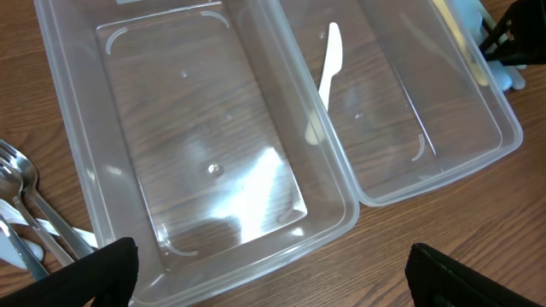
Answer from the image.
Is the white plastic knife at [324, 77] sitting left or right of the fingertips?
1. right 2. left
1
